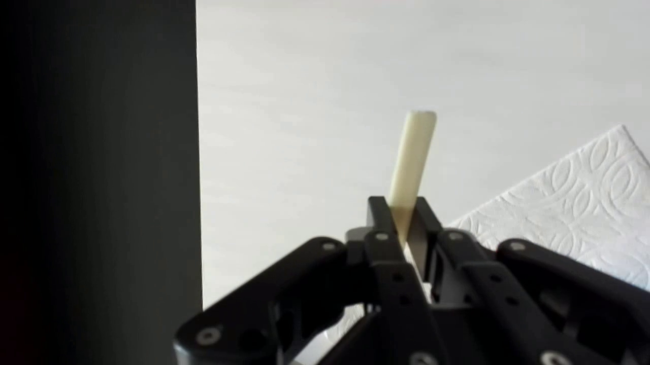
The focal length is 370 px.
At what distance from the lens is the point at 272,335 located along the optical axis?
0.281ft

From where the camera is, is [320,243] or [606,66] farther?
[606,66]

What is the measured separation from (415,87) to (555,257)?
0.18m

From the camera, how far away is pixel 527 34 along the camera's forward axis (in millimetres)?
248

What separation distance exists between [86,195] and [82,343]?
0.991ft

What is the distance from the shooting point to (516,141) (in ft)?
0.87

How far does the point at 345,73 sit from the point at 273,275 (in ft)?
0.68

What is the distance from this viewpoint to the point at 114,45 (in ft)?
1.55

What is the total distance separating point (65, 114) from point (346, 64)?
1.655 ft

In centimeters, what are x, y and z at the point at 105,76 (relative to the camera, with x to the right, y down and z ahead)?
(-29.9, -14.4, 50.1)

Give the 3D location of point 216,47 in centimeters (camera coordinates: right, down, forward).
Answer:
(-8.8, -10.8, 29.6)

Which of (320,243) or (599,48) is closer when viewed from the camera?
(320,243)

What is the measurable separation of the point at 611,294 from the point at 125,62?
53.2 centimetres

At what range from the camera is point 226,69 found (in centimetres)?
29.8

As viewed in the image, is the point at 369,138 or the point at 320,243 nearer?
the point at 320,243

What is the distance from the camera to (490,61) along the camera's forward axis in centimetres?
25.7

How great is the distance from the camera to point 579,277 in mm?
105

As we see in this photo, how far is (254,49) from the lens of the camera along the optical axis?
0.29m

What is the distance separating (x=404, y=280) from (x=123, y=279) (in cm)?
66.7

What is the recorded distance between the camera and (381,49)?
0.885 ft

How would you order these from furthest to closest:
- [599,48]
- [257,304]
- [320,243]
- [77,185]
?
[77,185] → [599,48] → [320,243] → [257,304]

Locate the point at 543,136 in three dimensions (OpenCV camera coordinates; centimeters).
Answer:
(15.1, -3.3, 26.2)

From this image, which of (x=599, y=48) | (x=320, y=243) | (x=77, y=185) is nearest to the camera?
(x=320, y=243)
